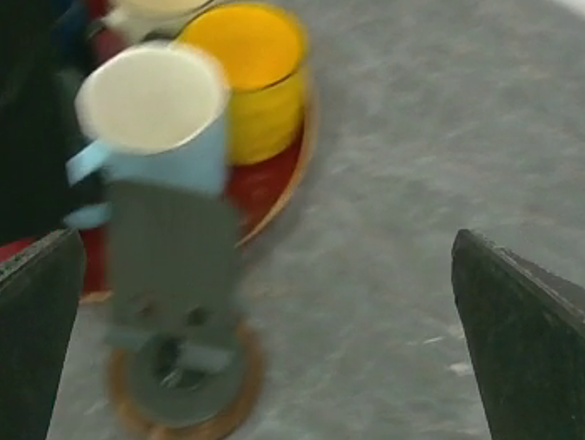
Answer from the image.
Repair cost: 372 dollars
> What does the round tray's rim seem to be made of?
Possibly wood
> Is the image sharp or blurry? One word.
Blurry
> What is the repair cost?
The repair cost is 372 dollars.
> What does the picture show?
A blurry close view shows a light blue mug and a yellow cup on a round red tray, with a grey upright object on a round base in front, on a mottled grey surface.
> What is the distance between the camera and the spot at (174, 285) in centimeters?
roughly 32.5 cm
